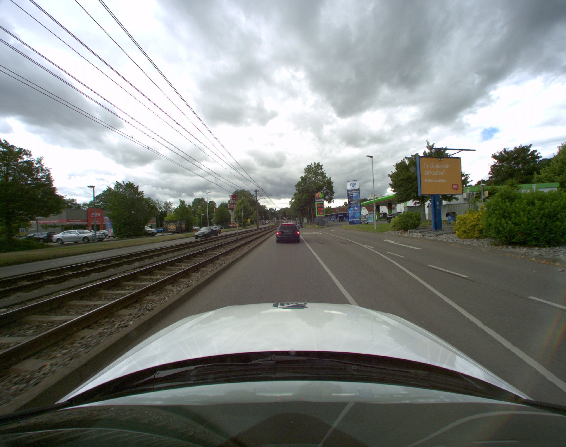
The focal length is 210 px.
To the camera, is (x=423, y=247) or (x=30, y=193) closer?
(x=423, y=247)

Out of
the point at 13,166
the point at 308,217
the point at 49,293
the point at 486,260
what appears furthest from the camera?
the point at 308,217

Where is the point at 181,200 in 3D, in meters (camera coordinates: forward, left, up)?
(46.22, 22.99, 4.61)

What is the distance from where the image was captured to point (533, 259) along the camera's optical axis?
671 centimetres

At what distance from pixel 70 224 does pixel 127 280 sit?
76.9m

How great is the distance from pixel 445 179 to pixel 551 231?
853cm

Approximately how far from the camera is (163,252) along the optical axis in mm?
13190

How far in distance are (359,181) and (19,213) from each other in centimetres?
3882

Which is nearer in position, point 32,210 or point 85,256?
point 85,256

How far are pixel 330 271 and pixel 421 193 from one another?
11605 mm

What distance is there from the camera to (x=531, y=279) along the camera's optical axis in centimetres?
499

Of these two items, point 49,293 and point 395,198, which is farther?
point 395,198

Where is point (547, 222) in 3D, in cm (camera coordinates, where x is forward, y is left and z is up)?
(741, -912, 0)

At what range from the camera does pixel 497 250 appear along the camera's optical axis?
26.7 feet

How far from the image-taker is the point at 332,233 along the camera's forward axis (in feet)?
83.8

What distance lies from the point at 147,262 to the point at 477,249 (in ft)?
45.4

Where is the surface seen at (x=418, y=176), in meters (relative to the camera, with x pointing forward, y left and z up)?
(14.50, -9.03, 3.11)

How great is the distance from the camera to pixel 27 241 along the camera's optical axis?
58.3ft

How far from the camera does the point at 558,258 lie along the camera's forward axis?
242 inches

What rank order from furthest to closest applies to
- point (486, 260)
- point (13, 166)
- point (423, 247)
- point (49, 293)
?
point (13, 166), point (423, 247), point (486, 260), point (49, 293)

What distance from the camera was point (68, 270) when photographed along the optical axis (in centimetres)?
775

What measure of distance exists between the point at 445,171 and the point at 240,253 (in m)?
15.1

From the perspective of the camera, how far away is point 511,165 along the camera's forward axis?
40.3 m
